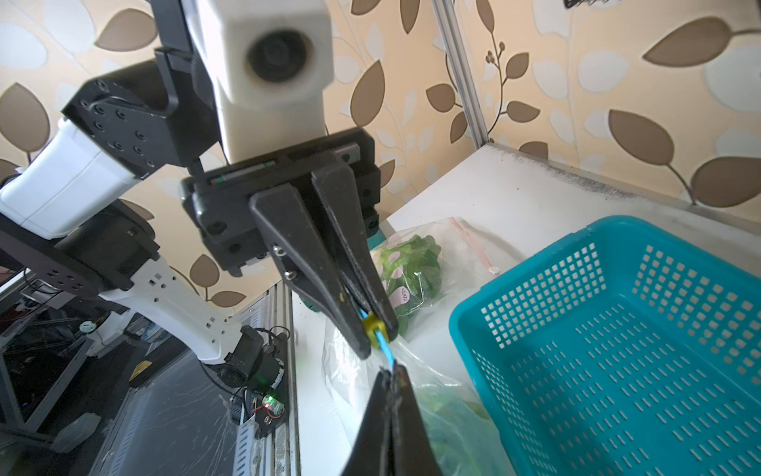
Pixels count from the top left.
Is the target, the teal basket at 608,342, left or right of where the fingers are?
right
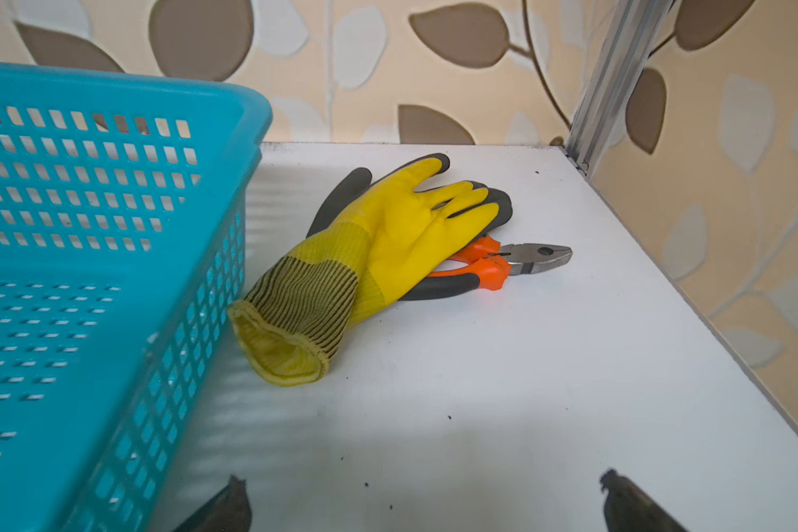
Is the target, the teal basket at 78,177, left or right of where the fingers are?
left
